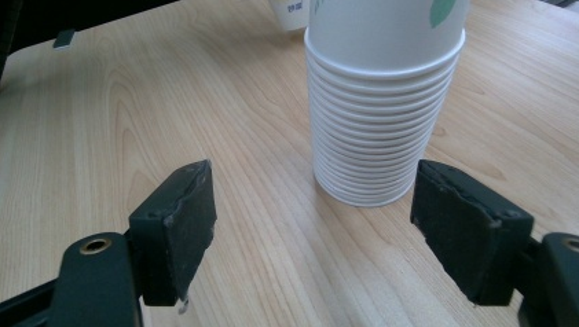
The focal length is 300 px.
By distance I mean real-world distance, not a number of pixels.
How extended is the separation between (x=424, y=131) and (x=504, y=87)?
0.164 meters

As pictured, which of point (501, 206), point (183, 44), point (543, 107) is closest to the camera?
point (501, 206)

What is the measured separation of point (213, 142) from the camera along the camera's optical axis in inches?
9.83

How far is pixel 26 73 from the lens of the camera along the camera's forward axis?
35.8 cm

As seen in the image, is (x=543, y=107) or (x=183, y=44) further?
(x=183, y=44)

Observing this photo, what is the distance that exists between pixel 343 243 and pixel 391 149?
0.066 m

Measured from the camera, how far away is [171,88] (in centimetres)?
30.6

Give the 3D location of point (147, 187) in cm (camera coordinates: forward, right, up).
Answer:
(22.5, -10.7, -1.8)

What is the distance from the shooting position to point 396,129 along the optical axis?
0.143 metres

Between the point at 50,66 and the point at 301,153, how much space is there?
349mm

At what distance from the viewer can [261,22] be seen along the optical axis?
0.381m

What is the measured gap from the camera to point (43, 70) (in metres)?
0.359

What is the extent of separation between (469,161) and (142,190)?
0.788 ft

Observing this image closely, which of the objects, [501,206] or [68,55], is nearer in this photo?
[501,206]

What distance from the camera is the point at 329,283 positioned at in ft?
0.549

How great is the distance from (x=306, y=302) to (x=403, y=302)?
5.2 centimetres

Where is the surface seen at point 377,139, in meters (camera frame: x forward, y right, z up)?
(0.148, 0.044, 0.012)

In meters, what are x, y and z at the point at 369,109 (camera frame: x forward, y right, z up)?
(0.135, 0.036, 0.024)

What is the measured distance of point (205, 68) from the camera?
0.324 metres

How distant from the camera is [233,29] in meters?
0.375

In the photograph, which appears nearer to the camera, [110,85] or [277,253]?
[277,253]

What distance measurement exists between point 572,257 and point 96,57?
1.479ft

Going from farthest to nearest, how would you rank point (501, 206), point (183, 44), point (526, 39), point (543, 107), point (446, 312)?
point (183, 44), point (526, 39), point (543, 107), point (446, 312), point (501, 206)
